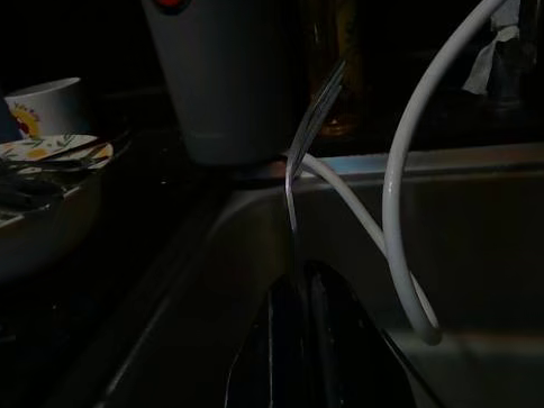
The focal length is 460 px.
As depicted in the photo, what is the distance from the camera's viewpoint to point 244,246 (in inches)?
15.64

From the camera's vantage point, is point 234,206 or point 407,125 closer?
point 407,125

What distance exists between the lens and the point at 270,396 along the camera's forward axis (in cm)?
6.7

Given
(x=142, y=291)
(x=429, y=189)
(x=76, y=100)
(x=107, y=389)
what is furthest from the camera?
(x=76, y=100)

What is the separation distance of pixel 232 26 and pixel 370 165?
0.167 metres

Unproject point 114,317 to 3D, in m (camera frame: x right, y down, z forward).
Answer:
(-0.092, 0.066, 0.260)

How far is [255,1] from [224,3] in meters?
0.026

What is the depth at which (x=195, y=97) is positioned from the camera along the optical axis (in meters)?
0.393

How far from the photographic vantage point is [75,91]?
50.9cm

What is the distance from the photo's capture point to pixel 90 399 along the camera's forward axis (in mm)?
225

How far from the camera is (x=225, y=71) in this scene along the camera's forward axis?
37.6cm

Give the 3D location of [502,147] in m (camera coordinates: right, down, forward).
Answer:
(0.193, -0.047, 0.380)

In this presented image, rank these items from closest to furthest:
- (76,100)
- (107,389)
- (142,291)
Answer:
(107,389) < (142,291) < (76,100)

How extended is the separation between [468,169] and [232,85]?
211 millimetres

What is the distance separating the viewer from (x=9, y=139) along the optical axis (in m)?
0.554

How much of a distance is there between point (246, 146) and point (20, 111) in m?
0.273

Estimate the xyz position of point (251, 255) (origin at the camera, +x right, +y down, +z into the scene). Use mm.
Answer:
(-19, 45, 402)

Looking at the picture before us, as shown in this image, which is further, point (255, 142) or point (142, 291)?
point (255, 142)

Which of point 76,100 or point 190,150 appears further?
point 76,100

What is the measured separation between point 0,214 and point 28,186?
0.025 metres

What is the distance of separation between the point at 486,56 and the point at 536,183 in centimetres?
11.4

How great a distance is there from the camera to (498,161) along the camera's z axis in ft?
1.237

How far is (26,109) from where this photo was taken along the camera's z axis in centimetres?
49.0
